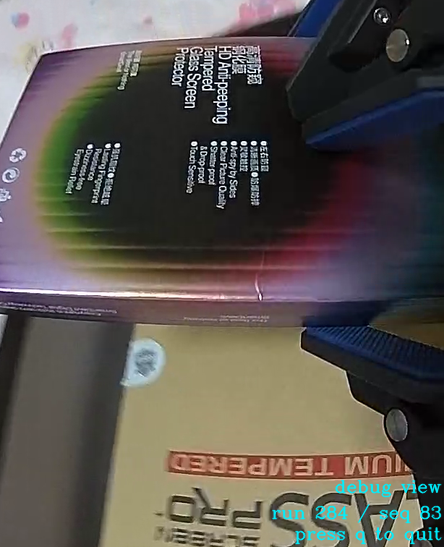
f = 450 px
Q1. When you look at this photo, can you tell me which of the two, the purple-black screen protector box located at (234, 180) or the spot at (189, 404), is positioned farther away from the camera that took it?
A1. It's the spot at (189, 404).

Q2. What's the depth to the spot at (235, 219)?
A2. Maybe 108mm.

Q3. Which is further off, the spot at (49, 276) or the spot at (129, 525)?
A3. I'd go with the spot at (129, 525).

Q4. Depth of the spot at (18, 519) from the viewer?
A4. The camera is 157mm from the spot at (18, 519).

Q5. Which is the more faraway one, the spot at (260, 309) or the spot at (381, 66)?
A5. The spot at (260, 309) sits farther back.

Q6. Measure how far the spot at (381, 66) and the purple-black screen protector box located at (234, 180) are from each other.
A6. The distance is about 48mm.

